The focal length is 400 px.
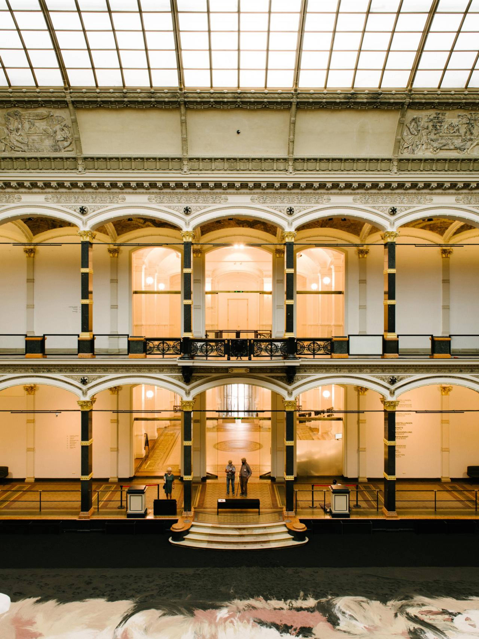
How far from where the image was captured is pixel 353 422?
15766 millimetres

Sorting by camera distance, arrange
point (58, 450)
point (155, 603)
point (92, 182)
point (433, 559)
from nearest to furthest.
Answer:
point (155, 603)
point (433, 559)
point (92, 182)
point (58, 450)

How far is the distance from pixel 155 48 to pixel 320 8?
4.77 m

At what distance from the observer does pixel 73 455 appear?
1560cm

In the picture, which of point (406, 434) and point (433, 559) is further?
point (406, 434)

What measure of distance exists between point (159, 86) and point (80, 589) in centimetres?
1407

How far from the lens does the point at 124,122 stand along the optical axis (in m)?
12.9

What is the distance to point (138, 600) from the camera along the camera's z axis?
9219 millimetres

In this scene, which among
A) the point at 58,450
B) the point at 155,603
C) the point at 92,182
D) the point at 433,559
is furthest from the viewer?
the point at 58,450

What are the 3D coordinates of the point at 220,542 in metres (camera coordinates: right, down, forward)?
(-0.54, 6.42, 11.63)

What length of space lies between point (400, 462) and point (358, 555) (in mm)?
5562

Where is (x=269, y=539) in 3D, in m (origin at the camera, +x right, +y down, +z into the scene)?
(0.86, 6.38, 11.73)

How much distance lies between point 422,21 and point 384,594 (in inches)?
593

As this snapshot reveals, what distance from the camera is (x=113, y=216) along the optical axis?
43.3 feet

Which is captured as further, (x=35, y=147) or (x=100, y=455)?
(x=100, y=455)

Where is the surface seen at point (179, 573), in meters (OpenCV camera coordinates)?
(-1.52, 6.43, 10.26)

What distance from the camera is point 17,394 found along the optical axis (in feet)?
51.1

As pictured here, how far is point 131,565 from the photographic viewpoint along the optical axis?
34.7ft

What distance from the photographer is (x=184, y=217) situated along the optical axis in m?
13.2

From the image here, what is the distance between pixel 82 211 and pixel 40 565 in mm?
10267

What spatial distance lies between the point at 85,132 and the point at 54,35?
2579mm

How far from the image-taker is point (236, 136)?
1299cm

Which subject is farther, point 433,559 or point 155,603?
point 433,559
